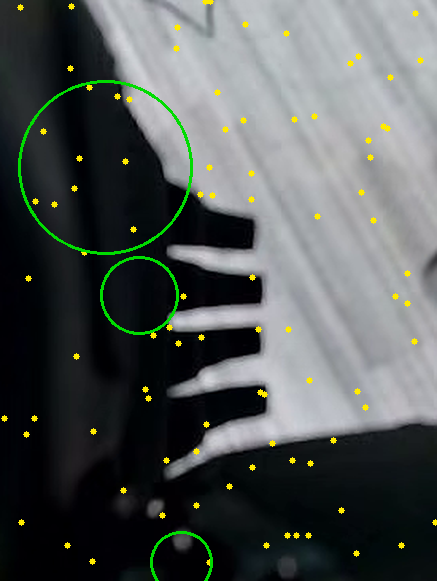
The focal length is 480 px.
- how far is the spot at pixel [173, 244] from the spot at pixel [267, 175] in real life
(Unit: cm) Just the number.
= 60.4
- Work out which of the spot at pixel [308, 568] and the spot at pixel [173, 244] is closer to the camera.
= spot at pixel [308, 568]
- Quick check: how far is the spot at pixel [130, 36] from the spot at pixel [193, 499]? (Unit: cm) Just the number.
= 84.1
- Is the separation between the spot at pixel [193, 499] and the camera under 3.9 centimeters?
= no
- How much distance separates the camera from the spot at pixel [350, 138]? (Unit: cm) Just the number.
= 61.7
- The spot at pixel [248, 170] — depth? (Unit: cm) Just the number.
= 69.9
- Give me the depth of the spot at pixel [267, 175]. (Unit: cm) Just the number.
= 68.4
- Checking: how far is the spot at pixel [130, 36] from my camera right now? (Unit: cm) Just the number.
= 78.2
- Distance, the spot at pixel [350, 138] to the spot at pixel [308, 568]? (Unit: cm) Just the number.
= 62.2
